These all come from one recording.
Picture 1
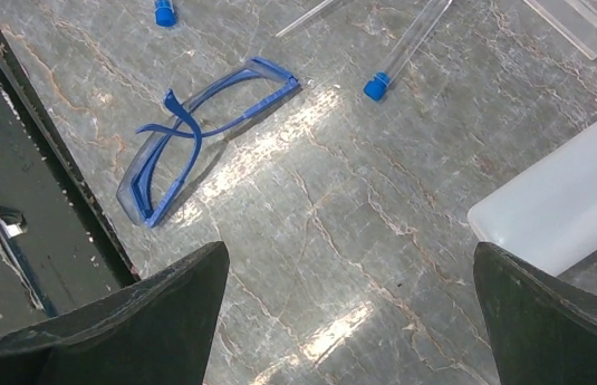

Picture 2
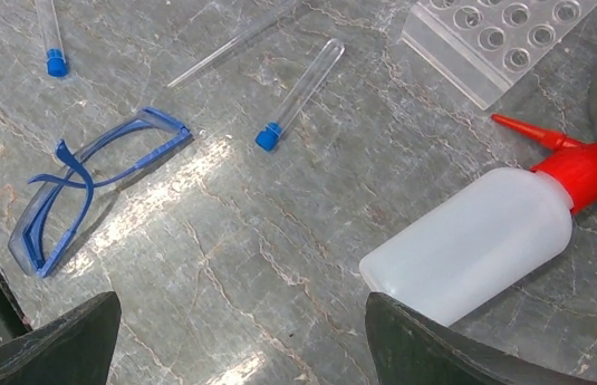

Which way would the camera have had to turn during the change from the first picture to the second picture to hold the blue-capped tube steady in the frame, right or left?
left

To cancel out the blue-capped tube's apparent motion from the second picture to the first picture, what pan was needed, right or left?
right

